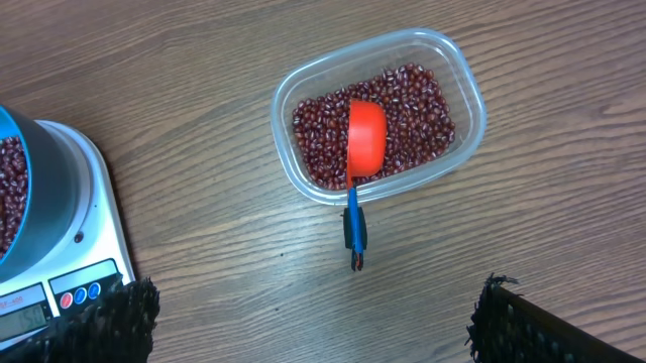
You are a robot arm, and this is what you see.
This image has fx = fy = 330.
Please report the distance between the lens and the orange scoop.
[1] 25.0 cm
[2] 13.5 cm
1
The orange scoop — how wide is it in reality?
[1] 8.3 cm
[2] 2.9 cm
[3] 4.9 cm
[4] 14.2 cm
2
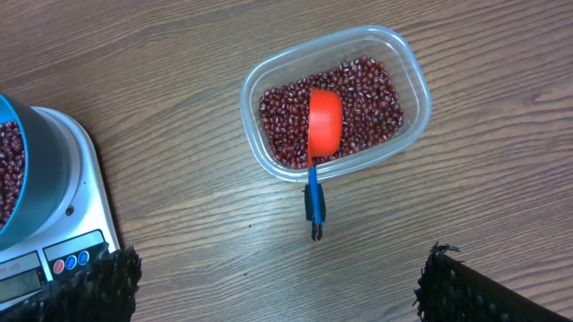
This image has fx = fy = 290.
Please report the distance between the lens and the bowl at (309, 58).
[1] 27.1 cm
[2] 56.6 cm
1
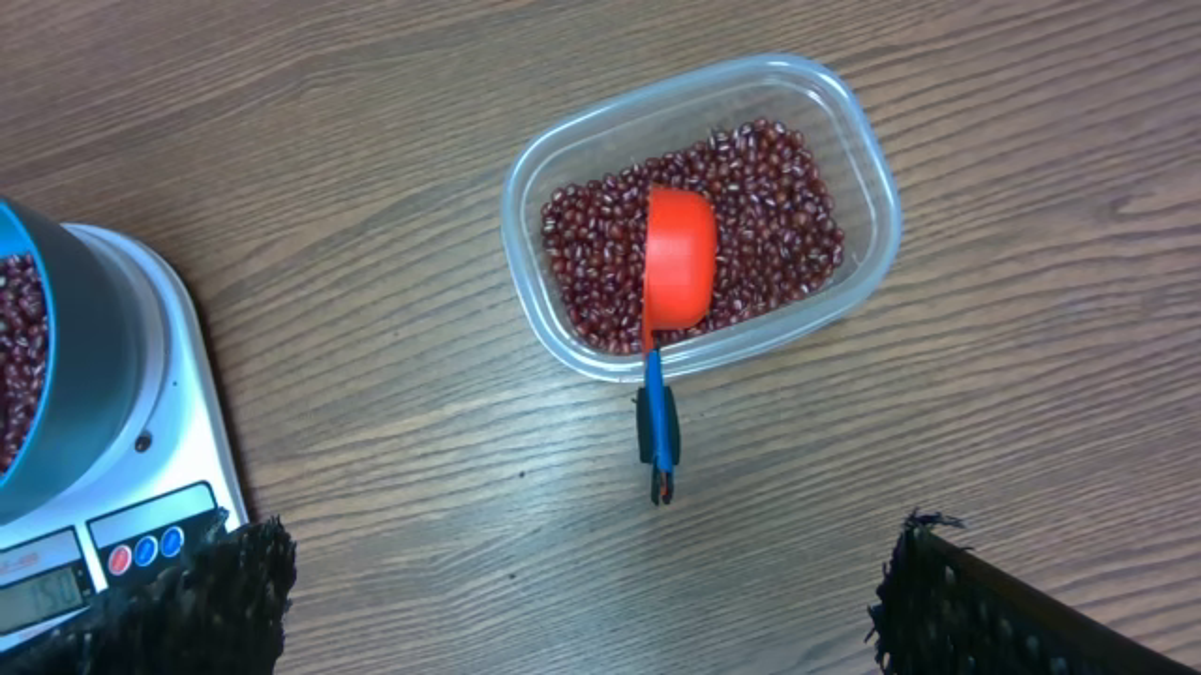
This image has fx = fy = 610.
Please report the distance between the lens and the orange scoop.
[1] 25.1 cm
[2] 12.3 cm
1
